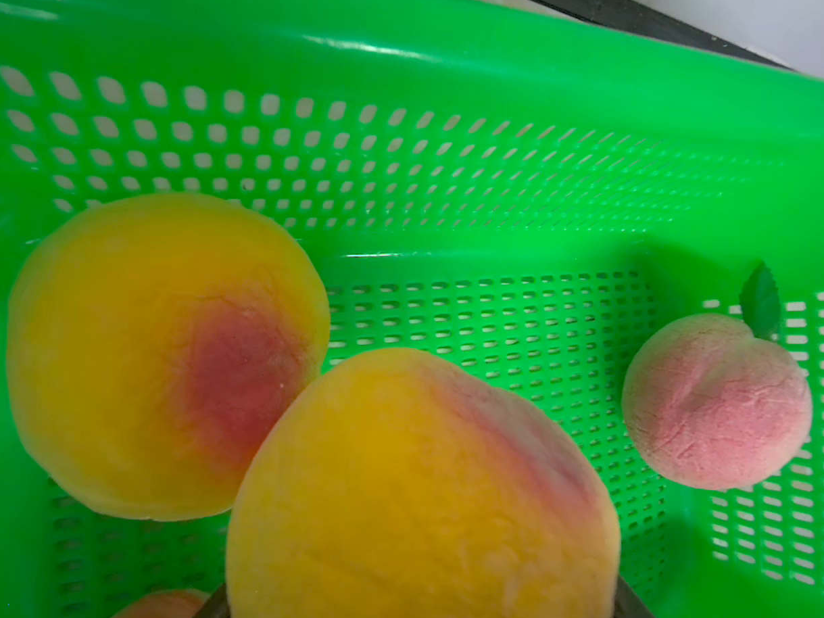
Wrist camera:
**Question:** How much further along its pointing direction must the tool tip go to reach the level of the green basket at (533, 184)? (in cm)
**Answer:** Around 9.2 centimetres forward.

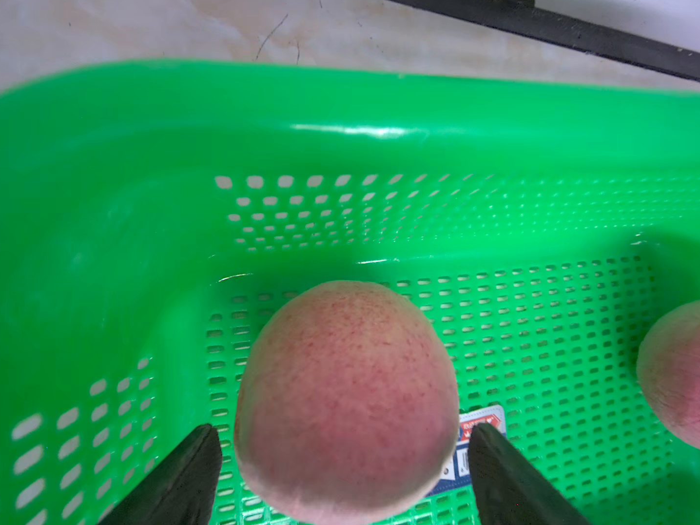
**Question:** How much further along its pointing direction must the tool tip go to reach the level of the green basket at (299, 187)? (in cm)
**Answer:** Around 2.4 centimetres forward.

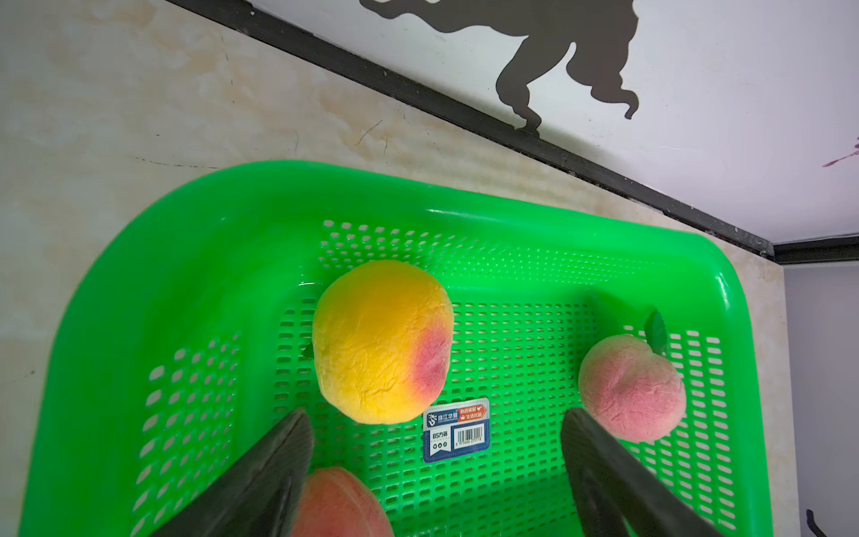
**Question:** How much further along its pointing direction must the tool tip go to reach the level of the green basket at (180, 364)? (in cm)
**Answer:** Around 1.8 centimetres forward.

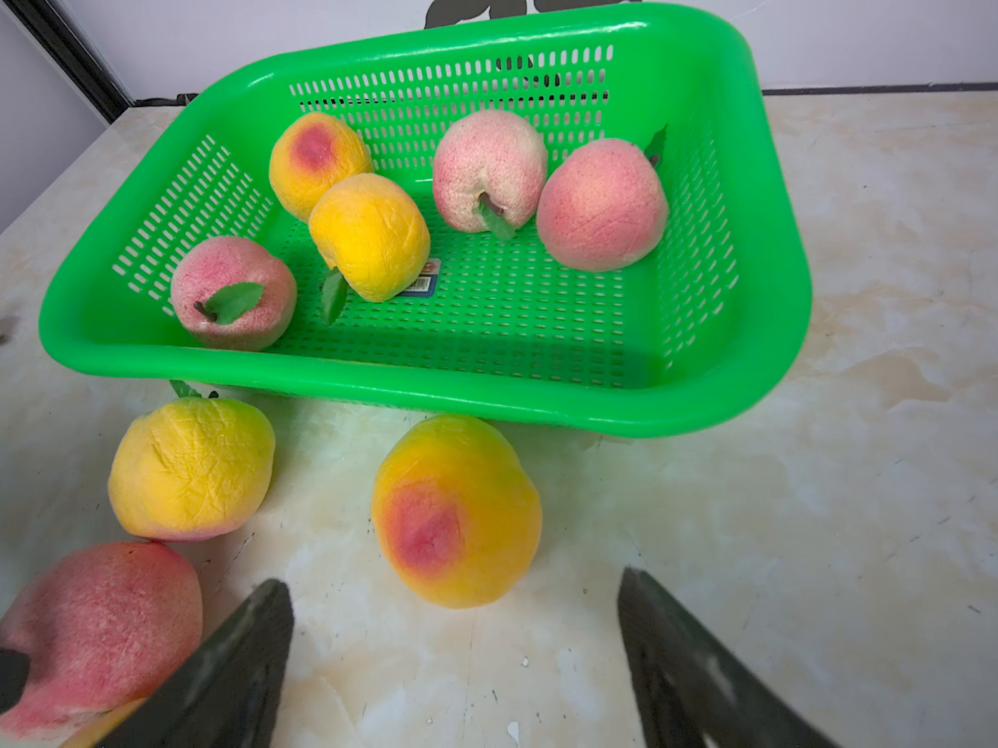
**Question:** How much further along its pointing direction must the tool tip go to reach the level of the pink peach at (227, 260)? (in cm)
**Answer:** Around 19.7 centimetres forward.

